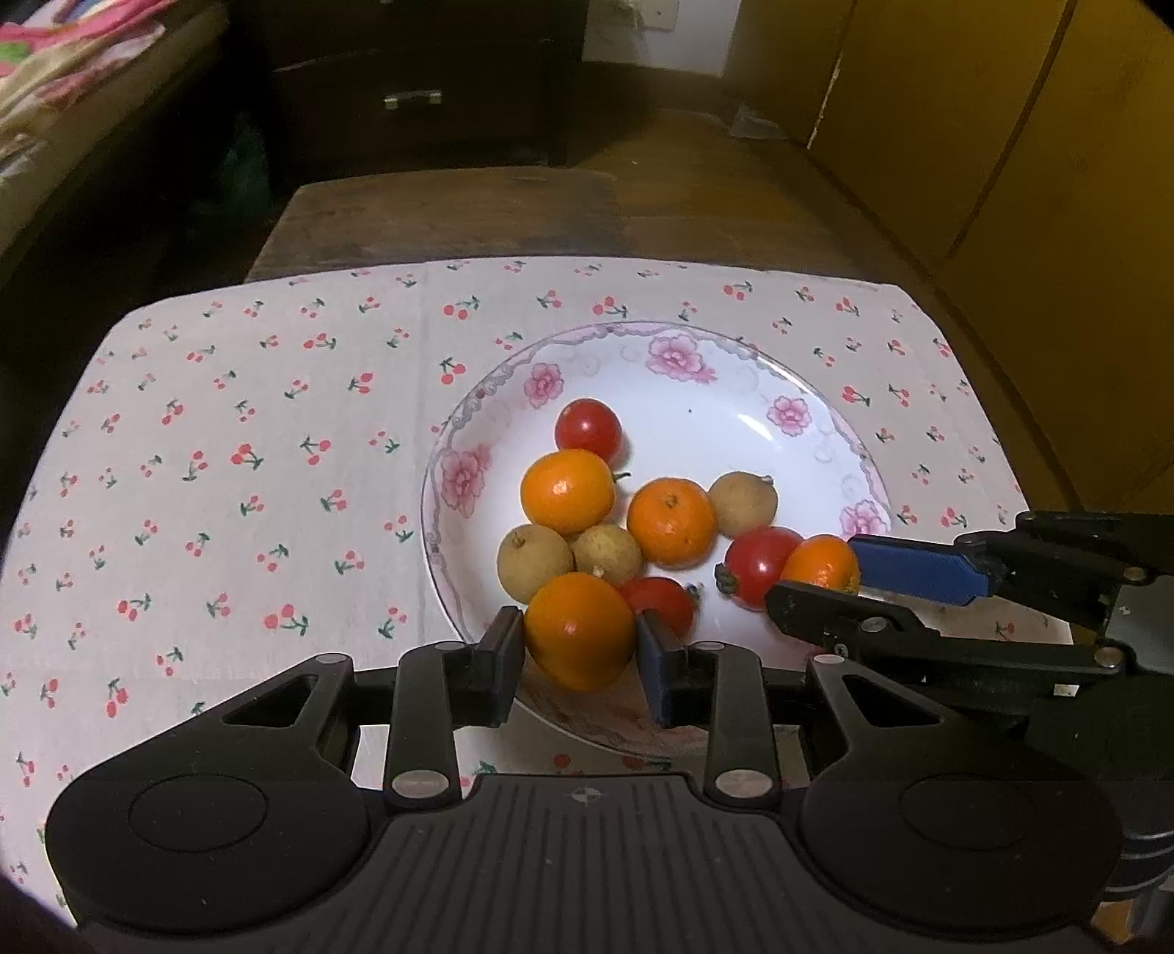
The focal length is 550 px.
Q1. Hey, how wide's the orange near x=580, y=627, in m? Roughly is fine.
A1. approx. 0.03 meters

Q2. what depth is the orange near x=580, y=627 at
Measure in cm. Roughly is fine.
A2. approx. 14 centimeters

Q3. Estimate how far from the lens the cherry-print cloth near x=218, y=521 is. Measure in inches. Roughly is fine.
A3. approx. 8 inches

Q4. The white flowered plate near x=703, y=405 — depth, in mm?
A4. approx. 252 millimeters

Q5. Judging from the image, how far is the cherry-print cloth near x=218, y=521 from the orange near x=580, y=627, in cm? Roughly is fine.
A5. approx. 18 centimeters

